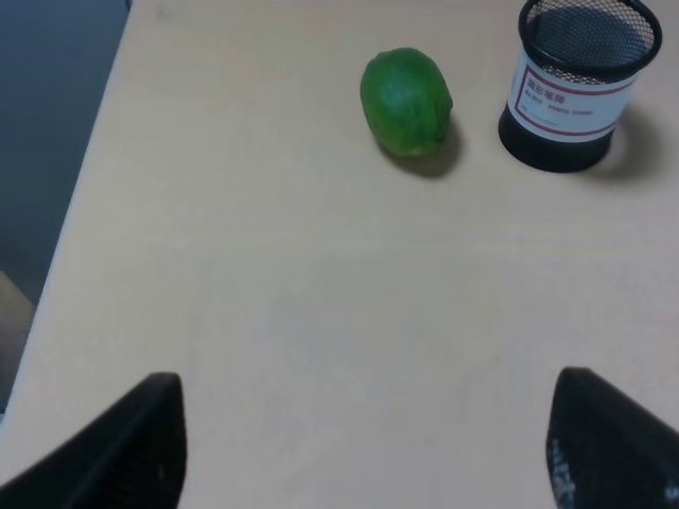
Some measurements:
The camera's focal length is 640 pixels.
The lime located at (406, 101) has a width of 5.6 centimeters.
The distance from the camera to the lime located at (406, 101) is 40.6 centimeters.
